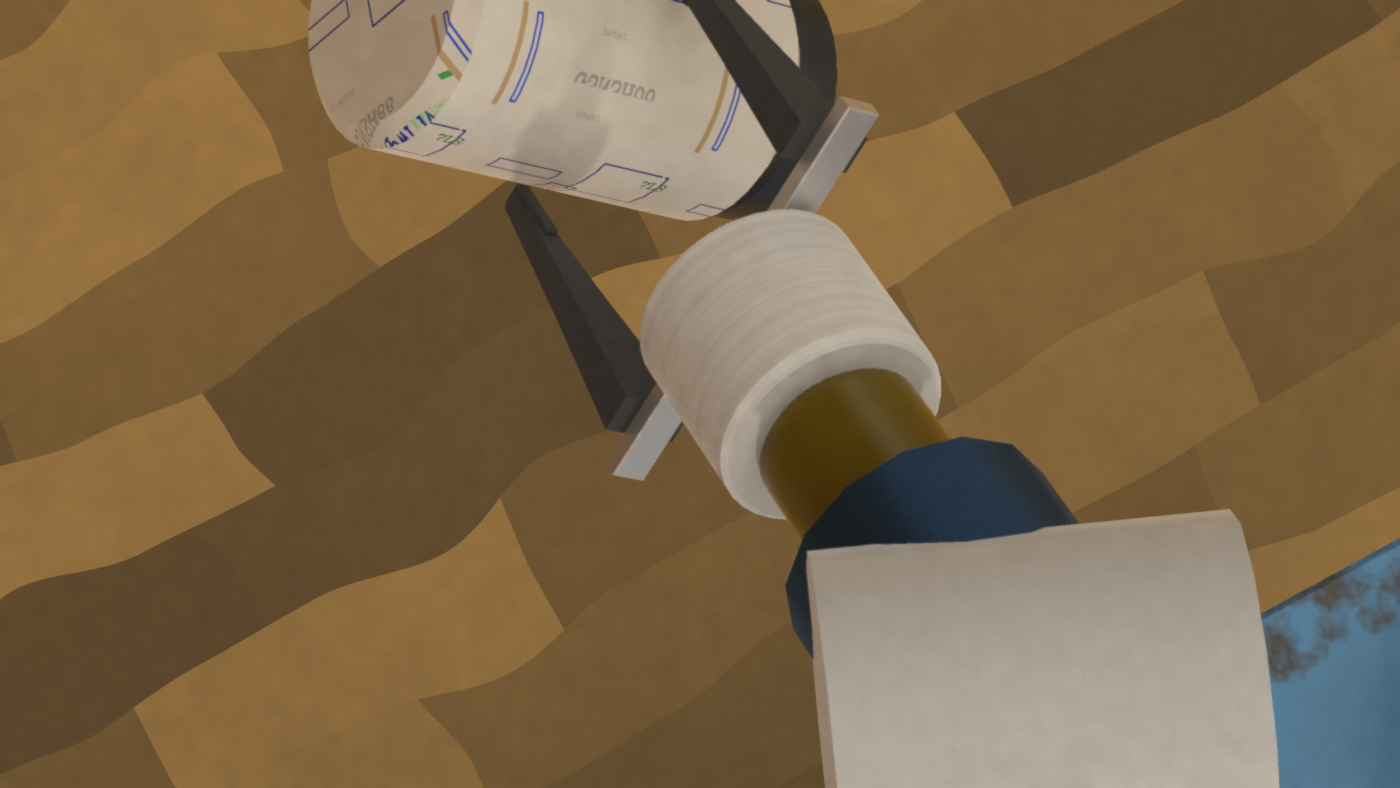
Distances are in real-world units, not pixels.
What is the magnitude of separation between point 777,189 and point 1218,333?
32.80 inches

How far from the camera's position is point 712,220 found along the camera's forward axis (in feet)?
7.99

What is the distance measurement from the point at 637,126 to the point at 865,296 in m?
0.12

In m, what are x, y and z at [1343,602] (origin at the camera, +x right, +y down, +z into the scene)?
(0.205, 0.067, 1.757)

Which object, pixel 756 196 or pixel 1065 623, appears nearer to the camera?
pixel 1065 623

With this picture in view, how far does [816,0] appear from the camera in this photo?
1630 mm

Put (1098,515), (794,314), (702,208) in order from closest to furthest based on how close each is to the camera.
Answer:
1. (794,314)
2. (702,208)
3. (1098,515)

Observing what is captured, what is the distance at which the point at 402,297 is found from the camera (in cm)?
243.0

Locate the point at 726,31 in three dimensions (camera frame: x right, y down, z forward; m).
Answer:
(0.007, -0.101, 1.541)

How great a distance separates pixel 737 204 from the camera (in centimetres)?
162.7

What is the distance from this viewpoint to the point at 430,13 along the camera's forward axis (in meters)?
1.54

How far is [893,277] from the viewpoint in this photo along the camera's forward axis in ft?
7.98

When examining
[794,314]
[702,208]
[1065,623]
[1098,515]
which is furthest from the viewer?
[1098,515]

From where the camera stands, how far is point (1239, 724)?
1359 millimetres

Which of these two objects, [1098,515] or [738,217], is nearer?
[738,217]

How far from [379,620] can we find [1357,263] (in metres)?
0.46

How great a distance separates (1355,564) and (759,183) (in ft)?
0.87

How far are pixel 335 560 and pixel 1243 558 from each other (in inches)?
42.56

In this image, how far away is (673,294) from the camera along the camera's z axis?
4.915 ft

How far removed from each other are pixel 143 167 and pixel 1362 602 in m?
0.83

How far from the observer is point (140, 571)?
2.42 meters

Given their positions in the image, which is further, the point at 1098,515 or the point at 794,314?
the point at 1098,515

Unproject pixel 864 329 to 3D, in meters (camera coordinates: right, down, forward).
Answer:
(0.044, -0.017, 1.471)
